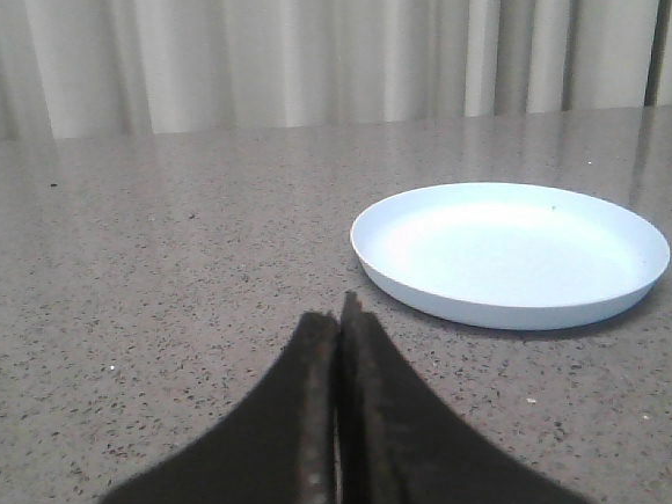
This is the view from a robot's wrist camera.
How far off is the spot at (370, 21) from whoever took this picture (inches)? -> 27.8 in
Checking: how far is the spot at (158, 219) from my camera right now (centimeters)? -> 45.1 cm
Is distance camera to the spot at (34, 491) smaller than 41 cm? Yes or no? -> yes
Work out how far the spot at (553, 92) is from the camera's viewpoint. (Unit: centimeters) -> 75.0 cm
